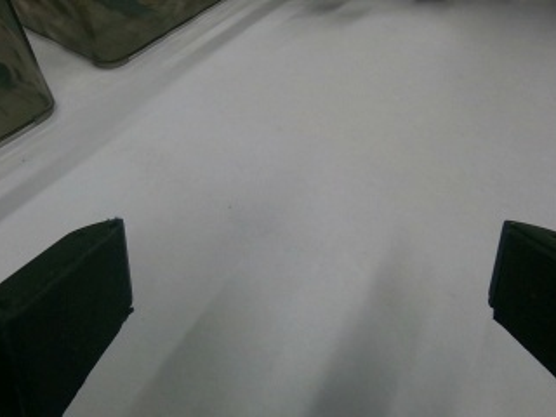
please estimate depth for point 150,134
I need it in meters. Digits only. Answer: 0.170
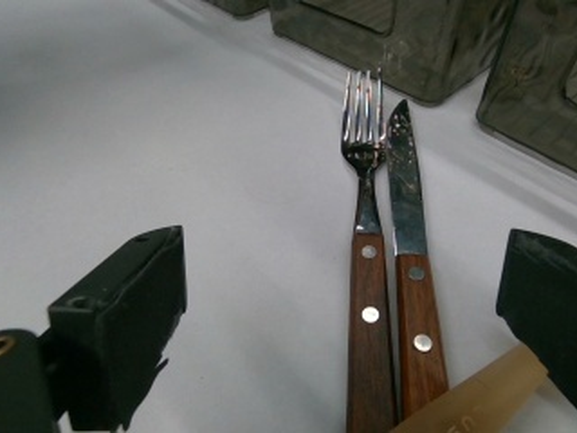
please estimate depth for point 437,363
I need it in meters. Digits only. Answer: 0.124
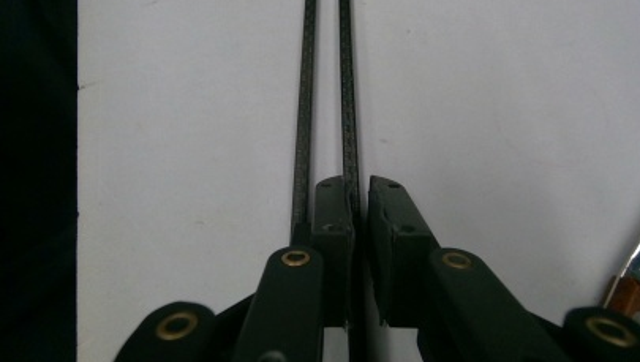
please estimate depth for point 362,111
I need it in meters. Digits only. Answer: 0.123
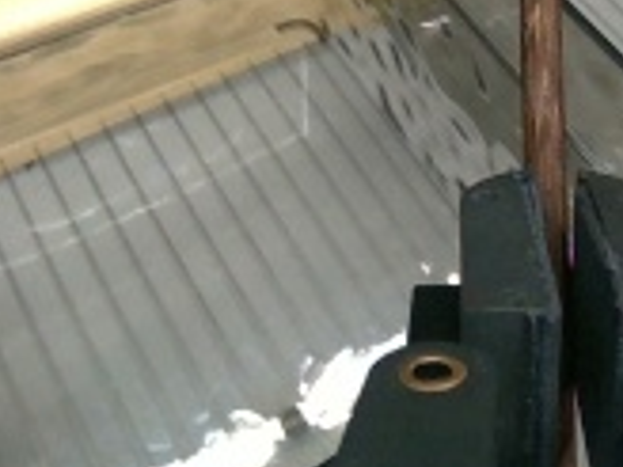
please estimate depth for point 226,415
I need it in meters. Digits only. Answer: 0.230
